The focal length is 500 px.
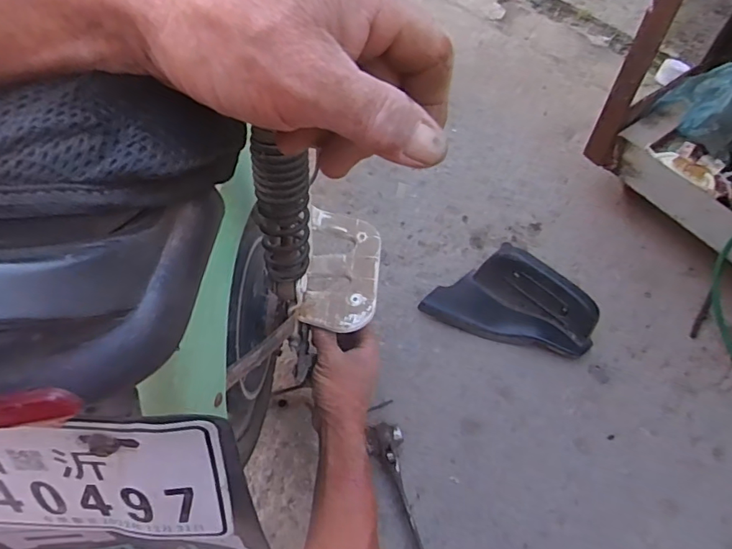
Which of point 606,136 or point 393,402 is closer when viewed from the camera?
point 393,402

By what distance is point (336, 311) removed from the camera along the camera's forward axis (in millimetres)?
533

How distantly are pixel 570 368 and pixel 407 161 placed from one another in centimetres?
65.8

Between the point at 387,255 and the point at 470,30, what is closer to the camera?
the point at 387,255

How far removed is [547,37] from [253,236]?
1.060 meters

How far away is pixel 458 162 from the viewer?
39.45 inches

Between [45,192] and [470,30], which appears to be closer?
[45,192]

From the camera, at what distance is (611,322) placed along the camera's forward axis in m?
0.806

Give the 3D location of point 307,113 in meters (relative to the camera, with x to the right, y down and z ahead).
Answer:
(-0.021, -0.057, 0.177)

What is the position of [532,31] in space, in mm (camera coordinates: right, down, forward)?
(416, -607, 1243)

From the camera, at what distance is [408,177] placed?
97.8 cm

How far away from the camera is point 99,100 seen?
0.172 metres

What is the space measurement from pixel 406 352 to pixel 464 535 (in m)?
0.263

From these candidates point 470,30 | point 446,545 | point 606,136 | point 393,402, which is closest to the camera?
point 446,545

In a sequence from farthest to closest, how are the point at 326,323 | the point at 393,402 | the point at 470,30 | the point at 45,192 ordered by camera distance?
the point at 470,30 > the point at 393,402 > the point at 326,323 > the point at 45,192

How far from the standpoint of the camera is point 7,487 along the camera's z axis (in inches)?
9.94

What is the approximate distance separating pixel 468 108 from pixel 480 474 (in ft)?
2.466

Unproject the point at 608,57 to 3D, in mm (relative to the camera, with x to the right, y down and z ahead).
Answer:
(574, -515, 1182)

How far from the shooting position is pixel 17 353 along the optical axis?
0.172 m

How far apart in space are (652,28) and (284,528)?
0.824 meters

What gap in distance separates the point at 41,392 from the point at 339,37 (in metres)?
0.165

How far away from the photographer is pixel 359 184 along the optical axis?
0.965 metres

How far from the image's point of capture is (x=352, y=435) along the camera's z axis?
0.484 metres
